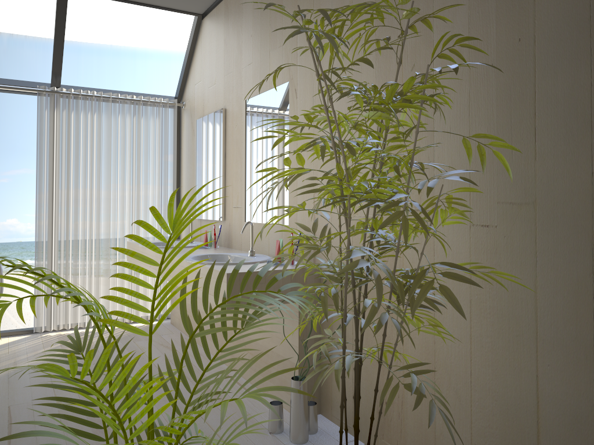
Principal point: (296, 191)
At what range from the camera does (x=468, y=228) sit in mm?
1851

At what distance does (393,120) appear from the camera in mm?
1289

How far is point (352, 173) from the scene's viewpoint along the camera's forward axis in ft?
4.81

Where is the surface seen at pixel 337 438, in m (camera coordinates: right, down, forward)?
(0.19, 1.17, 2.43)

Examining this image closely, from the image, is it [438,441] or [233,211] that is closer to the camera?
[438,441]

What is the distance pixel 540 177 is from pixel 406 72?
2.54 ft

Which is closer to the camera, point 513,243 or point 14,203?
point 513,243

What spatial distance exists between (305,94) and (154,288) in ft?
6.52

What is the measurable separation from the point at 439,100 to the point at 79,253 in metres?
3.56

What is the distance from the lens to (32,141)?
44.3ft

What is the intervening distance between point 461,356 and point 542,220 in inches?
23.8

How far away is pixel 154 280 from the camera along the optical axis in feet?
15.6

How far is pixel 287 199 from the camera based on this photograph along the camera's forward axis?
121 inches

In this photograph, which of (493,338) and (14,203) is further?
(14,203)

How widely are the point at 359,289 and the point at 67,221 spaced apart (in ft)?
11.7

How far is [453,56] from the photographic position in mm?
1925

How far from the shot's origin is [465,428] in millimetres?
1851

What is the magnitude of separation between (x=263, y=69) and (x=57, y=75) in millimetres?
2103

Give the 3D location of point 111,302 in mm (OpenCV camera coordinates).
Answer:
(-1662, 988, 4589)

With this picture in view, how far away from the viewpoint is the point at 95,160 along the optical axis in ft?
15.0

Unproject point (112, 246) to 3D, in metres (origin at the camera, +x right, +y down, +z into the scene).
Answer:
(-1.66, 0.49, 4.60)

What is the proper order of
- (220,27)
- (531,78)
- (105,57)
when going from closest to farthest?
(531,78), (220,27), (105,57)

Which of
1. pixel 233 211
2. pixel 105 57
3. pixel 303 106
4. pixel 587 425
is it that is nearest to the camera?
pixel 587 425
